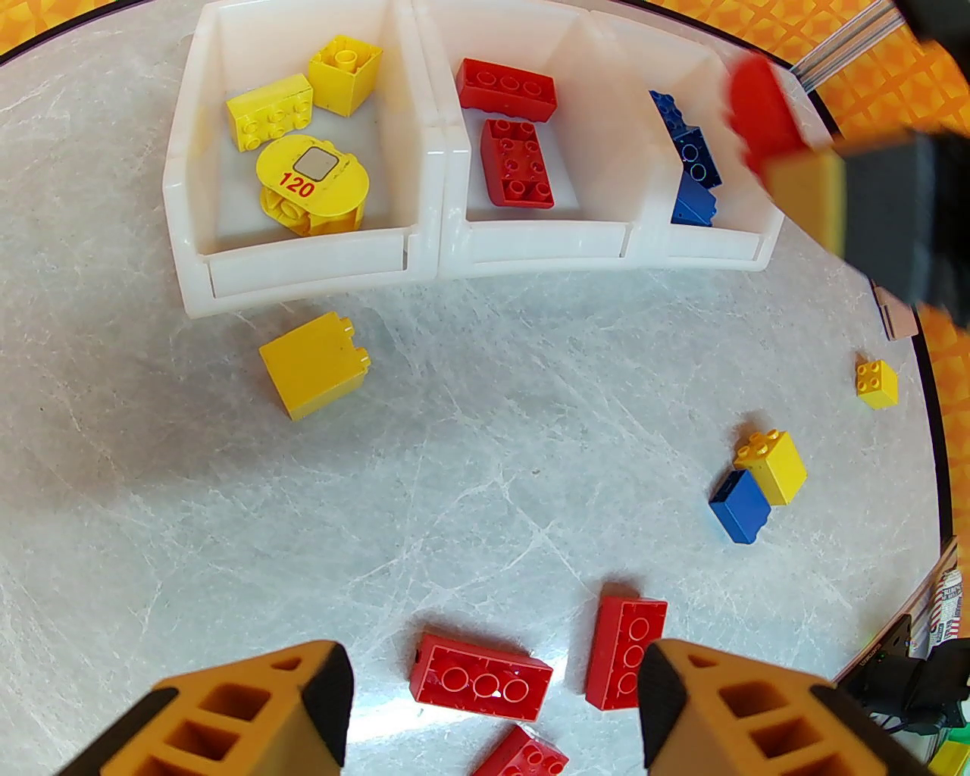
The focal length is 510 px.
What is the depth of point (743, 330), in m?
0.332
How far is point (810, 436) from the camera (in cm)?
34.0
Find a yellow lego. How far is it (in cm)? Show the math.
Pixel: (314, 364)
Edge pixels: (299, 327), (336, 399)
Apparent span = sqrt((336 - 299)^2 + (399 - 327)^2) = 81 px
Physical span: about 3.6 cm
Distance = focal length * physical span / apparent span = 510 * 3.6 / 81 = 22.7 cm
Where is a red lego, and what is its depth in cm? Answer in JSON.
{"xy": [452, 674], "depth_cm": 21.5}
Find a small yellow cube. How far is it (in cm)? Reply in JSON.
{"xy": [877, 383], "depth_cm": 35.0}
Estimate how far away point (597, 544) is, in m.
0.269
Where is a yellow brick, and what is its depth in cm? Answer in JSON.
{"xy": [769, 456], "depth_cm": 28.0}
